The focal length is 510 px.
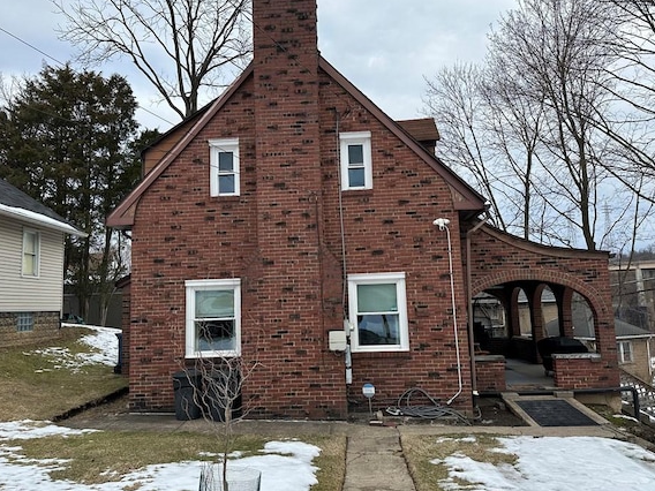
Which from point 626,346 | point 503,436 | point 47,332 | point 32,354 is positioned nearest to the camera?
point 503,436

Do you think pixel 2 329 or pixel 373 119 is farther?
pixel 2 329

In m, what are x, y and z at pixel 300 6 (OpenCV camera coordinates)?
(-0.53, -4.69, 10.03)

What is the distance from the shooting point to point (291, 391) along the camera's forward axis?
9125 mm

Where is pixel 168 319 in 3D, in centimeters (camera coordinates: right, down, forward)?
(-304, 143, 982)

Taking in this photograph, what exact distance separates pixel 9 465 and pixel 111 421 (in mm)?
2853

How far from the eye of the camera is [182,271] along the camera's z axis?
995 cm

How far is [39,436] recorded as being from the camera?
7.80 m

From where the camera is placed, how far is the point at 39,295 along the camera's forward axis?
1686cm

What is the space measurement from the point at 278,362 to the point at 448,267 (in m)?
3.59

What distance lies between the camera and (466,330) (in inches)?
378

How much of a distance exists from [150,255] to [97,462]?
450 cm

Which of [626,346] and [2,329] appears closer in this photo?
[2,329]

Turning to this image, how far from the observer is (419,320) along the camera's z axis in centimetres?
963

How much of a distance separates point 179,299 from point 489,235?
6.73 meters

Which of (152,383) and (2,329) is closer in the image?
(152,383)

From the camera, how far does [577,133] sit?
695 inches

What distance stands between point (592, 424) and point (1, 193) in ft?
55.6

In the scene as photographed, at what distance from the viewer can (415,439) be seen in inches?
299

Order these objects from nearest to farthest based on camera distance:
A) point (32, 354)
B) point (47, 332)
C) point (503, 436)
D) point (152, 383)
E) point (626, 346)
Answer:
point (503, 436)
point (152, 383)
point (32, 354)
point (47, 332)
point (626, 346)

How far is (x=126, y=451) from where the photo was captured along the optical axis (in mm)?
6835

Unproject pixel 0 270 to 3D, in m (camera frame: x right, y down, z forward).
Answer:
(-9.53, 0.72, 14.82)

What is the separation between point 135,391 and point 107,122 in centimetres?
2431
